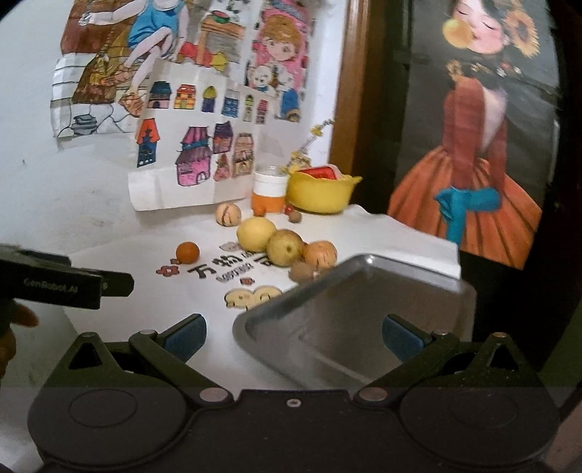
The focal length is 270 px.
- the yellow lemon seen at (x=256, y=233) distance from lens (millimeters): 407
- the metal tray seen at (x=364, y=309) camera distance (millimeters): 312
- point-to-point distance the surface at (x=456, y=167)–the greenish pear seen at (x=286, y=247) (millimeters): 798
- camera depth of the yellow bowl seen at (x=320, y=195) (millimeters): 649
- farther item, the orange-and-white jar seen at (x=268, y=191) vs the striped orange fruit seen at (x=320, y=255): orange-and-white jar
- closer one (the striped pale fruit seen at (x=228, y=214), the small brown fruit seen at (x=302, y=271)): small brown fruit
